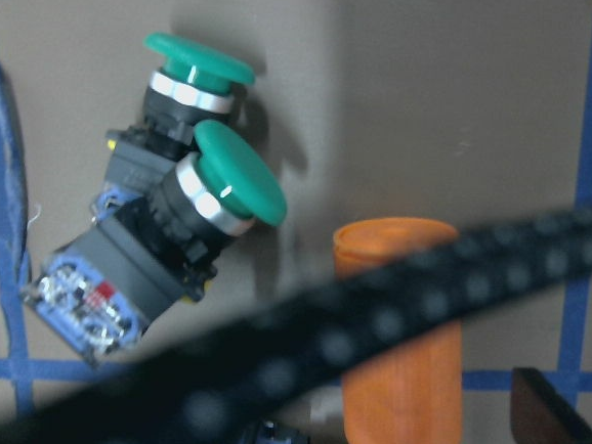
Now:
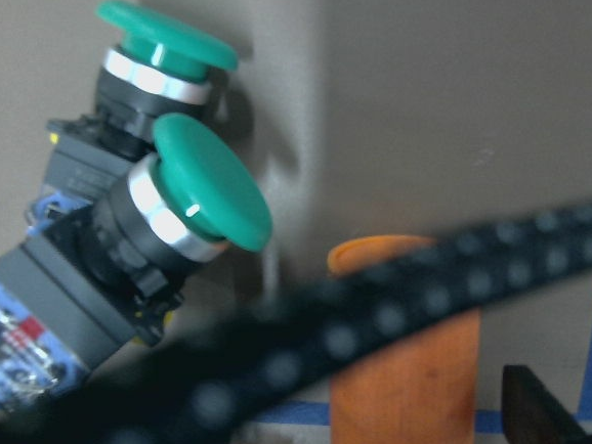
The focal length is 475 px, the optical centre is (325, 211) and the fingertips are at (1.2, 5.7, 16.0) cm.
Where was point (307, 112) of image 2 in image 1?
[313, 116]
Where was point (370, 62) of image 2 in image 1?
[363, 73]
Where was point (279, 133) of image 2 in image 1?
[290, 135]
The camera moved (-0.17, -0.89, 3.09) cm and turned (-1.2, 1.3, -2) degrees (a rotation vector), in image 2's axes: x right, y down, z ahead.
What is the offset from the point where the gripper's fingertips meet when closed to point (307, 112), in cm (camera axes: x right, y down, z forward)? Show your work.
In image 1: (313, 116)
Lens distortion: small
Corrected for the turn = (313, 116) rotated by (1.2, -1.3, 2) degrees = (306, 105)
Parallax in y = 105 − 112 = -7 px, too small to triangulate
Depth ≈ 15.5 cm
Right of the camera = (x − centre x) × depth ÷ focal length = (307 − 325) × 15.5 ÷ 475 = -0.6 cm
Down from the camera = (y − centre y) × depth ÷ focal length = (112 − 211) × 15.5 ÷ 475 = -3.2 cm
Offset = (right, down, depth) − fingertips = (-0.6, -3.2, 15.5) − (1.2, 5.7, 16.0) = (-1.8, -8.9, -0.5) cm
Between the fingers? no
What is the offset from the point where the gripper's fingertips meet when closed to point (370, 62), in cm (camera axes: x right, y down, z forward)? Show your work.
In image 1: (363, 73)
Lens distortion: small, but the point shifts too little to triangulate reliably
Depth ≈ 15.1 cm
Right of the camera = (x − centre x) × depth ÷ focal length = (370 − 325) × 15.1 ÷ 475 = 1.4 cm
Down from the camera = (y − centre y) × depth ÷ focal length = (62 − 211) × 15.1 ÷ 475 = -4.7 cm
Offset = (right, down, depth) − fingertips = (1.4, -4.7, 15.1) − (1.2, 5.7, 16.0) = (0.2, -10.4, -0.9) cm
Between the fingers? no
